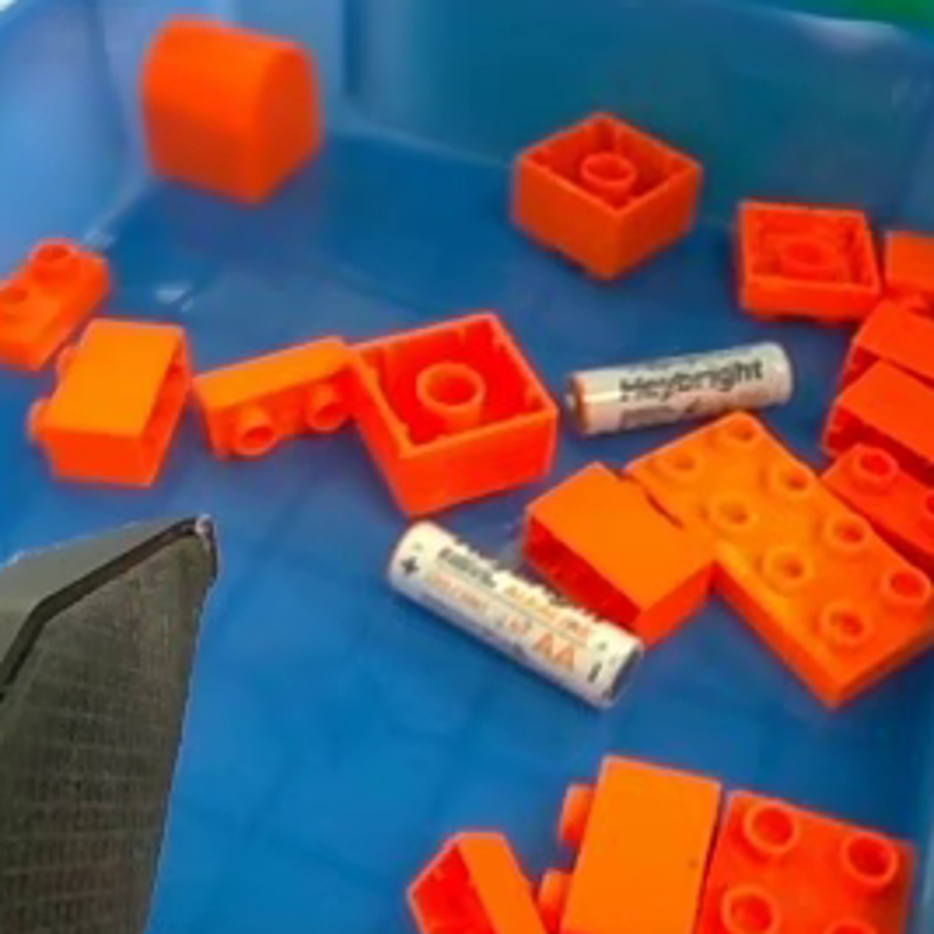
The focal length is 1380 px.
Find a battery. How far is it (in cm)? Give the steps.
Pixel: (442, 575)
Edge pixels: (399, 547), (623, 676)
Apparent size = sqrt((623 - 399)^2 + (676 - 547)^2) = 258 px
Real size ≈ 4.6 cm
Depth = focal length * real size / apparent size = 1380 * 4.6 / 258 = 24.6 cm
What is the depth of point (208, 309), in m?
0.301
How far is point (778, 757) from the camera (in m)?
0.233
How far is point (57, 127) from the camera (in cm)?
29.5
